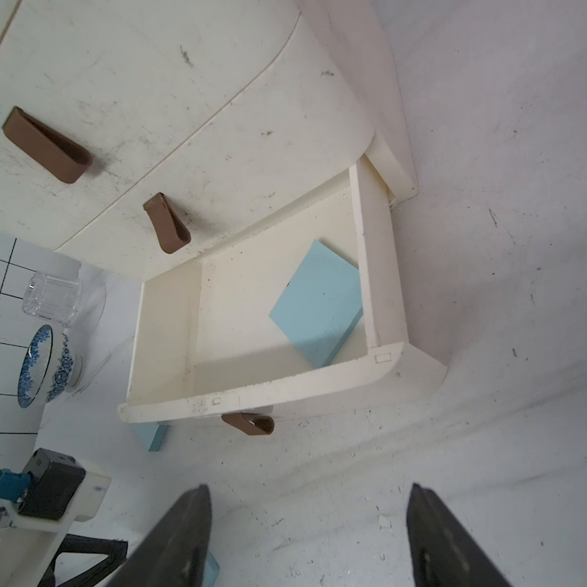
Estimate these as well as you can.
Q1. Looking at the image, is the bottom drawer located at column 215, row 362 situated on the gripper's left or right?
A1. left

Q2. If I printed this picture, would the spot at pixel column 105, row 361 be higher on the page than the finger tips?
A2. yes

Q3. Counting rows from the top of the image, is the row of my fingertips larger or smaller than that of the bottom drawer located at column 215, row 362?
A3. larger

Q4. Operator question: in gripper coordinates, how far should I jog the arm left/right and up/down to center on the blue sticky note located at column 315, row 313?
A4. 0.5 centimetres to the right and 4.0 centimetres down

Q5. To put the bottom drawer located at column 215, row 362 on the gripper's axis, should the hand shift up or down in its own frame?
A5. down

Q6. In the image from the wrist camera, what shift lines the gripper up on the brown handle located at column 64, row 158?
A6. 13.1 centimetres to the left and 7.3 centimetres up

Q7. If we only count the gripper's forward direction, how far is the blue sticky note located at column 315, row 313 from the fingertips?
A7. 18.8 centimetres

